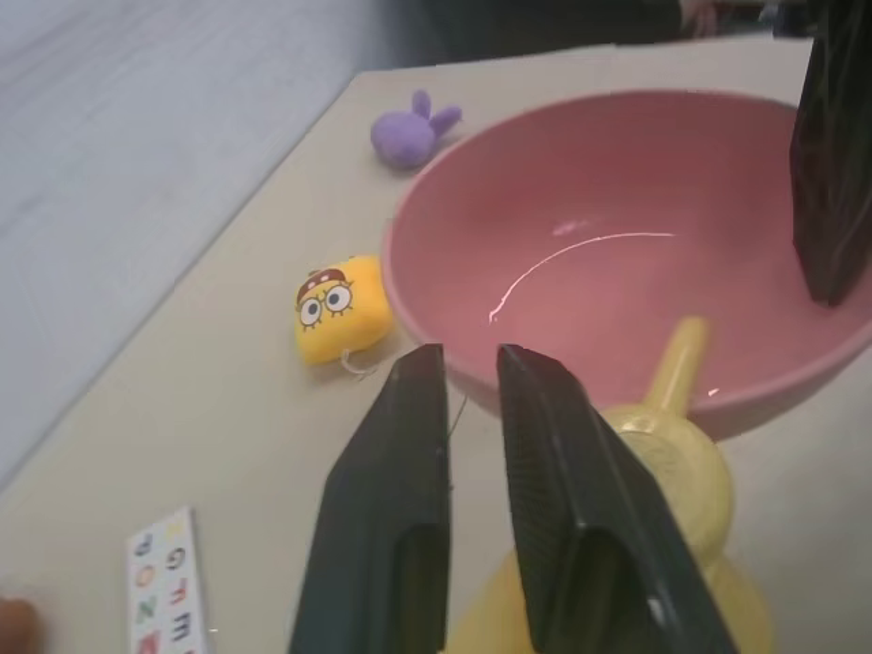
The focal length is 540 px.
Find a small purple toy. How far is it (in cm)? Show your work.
Pixel: (403, 136)
Endpoints: (391, 111), (435, 145)
Size in pixels = sqrt((435 - 391)^2 + (145 - 111)^2) = 56 px
Real size: about 5.9 cm
Depth = focal length * real size / size in pixels = 540 * 5.9 / 56 = 56.9 cm
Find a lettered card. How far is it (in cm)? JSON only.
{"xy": [168, 626], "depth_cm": 29.8}
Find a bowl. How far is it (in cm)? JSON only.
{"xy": [592, 221], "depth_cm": 22.0}
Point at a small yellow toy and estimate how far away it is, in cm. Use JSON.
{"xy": [344, 314], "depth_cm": 36.6}
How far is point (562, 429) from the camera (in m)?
0.068
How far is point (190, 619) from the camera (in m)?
0.296
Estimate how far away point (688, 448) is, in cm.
9.7
